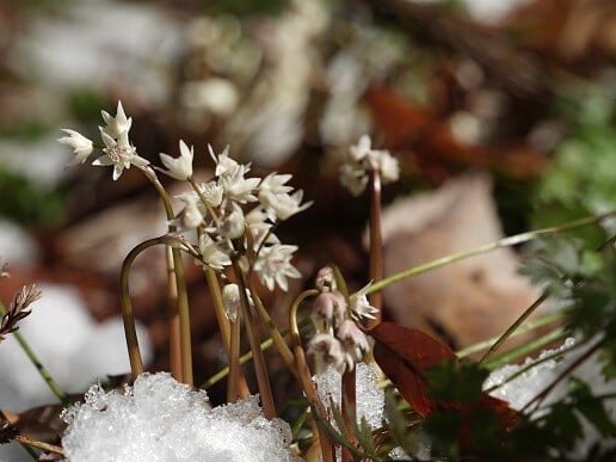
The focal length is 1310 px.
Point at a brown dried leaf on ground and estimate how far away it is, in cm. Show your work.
Location: (457, 283)
Edges: (426, 192), (479, 340)
Size in the image = √((479 - 426)² + (340 - 192)²) = 157 px
Real size ≈ 4.5 cm
Distance from the camera = focal length · real size / size in the image = 1310 · 4.5 / 157 = 37.5 cm
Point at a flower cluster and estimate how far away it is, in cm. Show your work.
Location: (211, 203)
Edges: (63, 129), (300, 275)
Size in the image = √((300 - 63)² + (275 - 129)²) = 278 px
Real size ≈ 5.1 cm
Distance from the camera = focal length · real size / size in the image = 1310 · 5.1 / 278 = 24.0 cm
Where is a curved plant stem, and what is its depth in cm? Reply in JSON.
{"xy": [314, 404], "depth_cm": 24.3}
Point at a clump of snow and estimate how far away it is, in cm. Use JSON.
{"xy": [170, 441], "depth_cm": 24.6}
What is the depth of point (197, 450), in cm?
24.6
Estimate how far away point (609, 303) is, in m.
0.216
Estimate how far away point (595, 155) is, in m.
0.487
